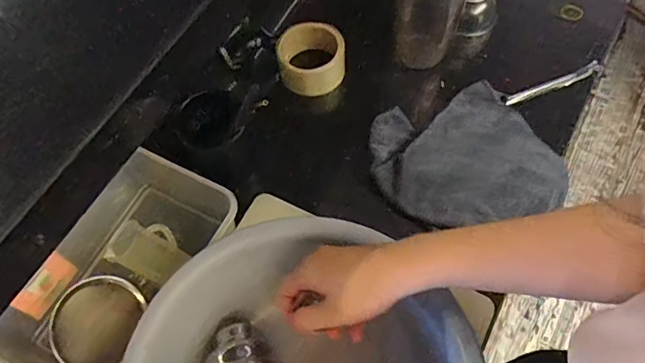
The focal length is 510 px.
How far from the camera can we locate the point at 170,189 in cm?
64.9

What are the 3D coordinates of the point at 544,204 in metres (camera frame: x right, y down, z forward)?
(0.266, 0.027, 0.611)

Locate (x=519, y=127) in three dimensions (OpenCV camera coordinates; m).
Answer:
(0.252, -0.068, 0.649)

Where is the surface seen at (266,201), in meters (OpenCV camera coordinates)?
(-0.066, 0.024, 0.608)

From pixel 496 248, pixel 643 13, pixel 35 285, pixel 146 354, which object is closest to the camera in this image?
pixel 496 248

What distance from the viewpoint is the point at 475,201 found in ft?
2.011

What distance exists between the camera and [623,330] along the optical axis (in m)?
0.240

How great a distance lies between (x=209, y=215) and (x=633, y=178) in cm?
146.6

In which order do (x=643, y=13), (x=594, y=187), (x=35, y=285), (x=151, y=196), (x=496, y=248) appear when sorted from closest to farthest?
(x=496, y=248)
(x=35, y=285)
(x=151, y=196)
(x=643, y=13)
(x=594, y=187)

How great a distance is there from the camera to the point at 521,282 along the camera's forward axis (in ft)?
1.329

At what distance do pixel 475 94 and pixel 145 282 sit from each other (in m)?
0.472

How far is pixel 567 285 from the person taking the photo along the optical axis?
1.287 feet

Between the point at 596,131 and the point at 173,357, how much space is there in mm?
1642

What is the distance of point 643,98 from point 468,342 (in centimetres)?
167.6

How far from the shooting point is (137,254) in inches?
22.85

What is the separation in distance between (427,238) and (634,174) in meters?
1.476

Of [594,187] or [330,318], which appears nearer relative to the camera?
[330,318]

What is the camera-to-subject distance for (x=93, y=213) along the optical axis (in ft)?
1.981

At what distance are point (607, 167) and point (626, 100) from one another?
11.26 inches

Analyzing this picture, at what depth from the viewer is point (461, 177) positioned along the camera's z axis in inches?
24.68

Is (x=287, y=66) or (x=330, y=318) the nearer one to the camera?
(x=330, y=318)

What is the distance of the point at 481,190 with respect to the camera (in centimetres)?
62.1

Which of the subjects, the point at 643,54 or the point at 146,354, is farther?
the point at 643,54
